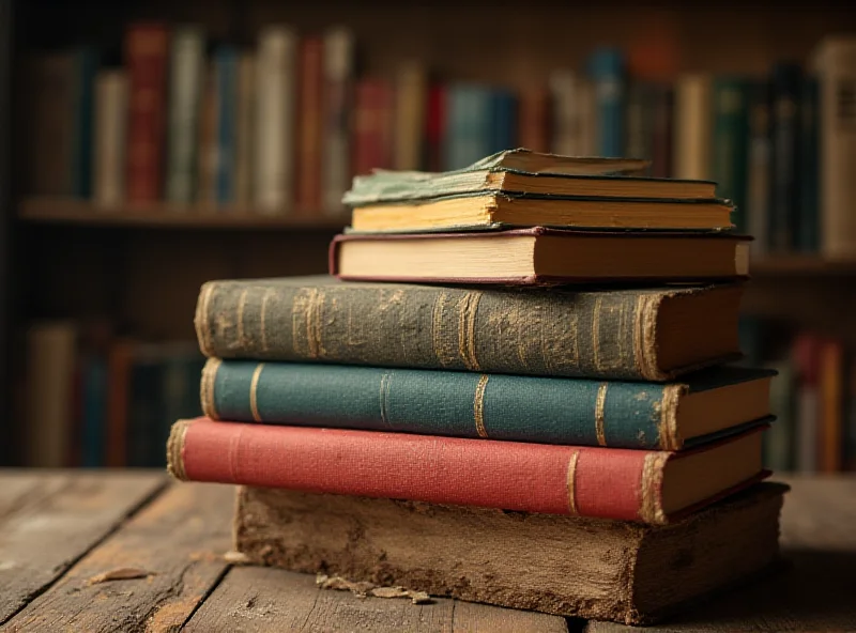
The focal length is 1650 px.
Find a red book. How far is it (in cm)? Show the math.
Position in the image: (467, 469)
Endpoints: (167, 448), (758, 478)
Size in pixels = √((758 - 167)² + (478 - 448)²) = 592 px
True size ≈ 25.1 cm
Distance from the camera = focal length · true size / size in pixels = 1650 · 25.1 / 592 = 70.0 cm
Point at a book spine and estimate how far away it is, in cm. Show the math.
Position in the image: (434, 328)
Endpoints: (195, 320), (653, 337)
Size in pixels = √((653 - 195)² + (337 - 320)²) = 458 px
True size ≈ 19.6 cm
Distance from the camera = focal length · true size / size in pixels = 1650 · 19.6 / 458 = 70.6 cm
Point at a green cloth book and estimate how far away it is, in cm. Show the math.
Position in the image: (488, 401)
Endpoints: (201, 392), (766, 414)
Size in pixels = √((766 - 201)² + (414 - 392)²) = 565 px
True size ≈ 24.1 cm
Distance from the camera = focal length · true size / size in pixels = 1650 · 24.1 / 565 = 70.4 cm
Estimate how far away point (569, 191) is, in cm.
70.5
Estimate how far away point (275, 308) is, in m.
0.740
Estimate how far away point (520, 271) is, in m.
0.687
